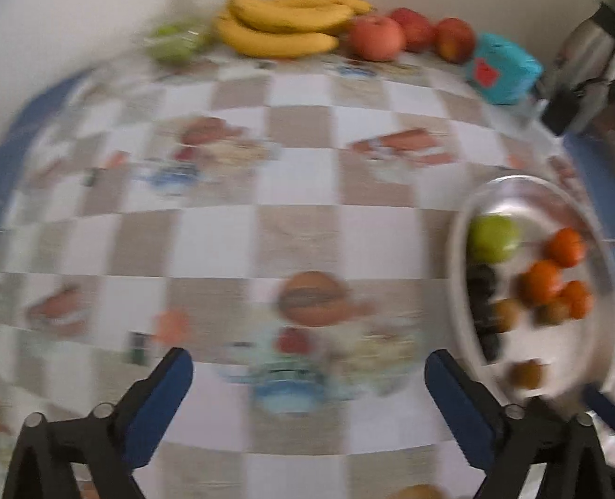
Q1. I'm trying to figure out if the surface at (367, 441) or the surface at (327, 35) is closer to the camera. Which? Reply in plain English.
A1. The nearer to the camera, of the surface at (367, 441) and the surface at (327, 35), is the surface at (367, 441).

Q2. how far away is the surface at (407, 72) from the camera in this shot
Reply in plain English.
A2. The surface at (407, 72) is at a depth of 31.4 centimeters.

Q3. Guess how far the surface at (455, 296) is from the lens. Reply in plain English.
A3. The camera is separated from the surface at (455, 296) by 16.5 centimeters.

